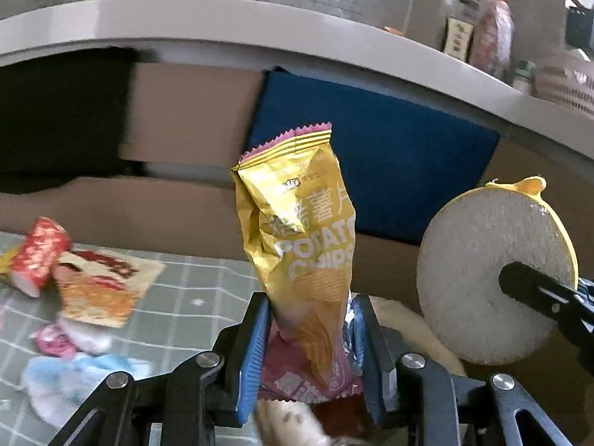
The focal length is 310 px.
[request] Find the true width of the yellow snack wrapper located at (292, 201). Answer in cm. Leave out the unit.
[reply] 3.6
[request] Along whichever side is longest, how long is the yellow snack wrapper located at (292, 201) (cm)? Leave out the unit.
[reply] 7.7
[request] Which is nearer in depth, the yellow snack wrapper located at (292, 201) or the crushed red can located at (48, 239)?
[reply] yellow snack wrapper
